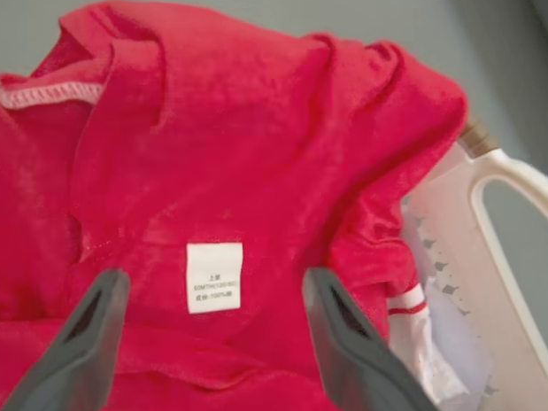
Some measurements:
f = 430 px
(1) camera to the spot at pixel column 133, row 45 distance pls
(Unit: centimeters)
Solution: Maybe 15.0 centimeters.
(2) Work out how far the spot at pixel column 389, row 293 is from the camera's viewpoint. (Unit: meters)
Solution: About 0.215 meters from the camera.
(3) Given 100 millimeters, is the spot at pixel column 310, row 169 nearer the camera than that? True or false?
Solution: false
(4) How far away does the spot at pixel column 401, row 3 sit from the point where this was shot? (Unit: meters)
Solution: 0.449 meters or so.
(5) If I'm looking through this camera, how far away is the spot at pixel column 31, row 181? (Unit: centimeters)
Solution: Its depth is about 14.8 centimeters.
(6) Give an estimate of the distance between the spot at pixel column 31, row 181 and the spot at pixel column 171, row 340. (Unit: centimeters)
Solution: Close to 8.2 centimeters.
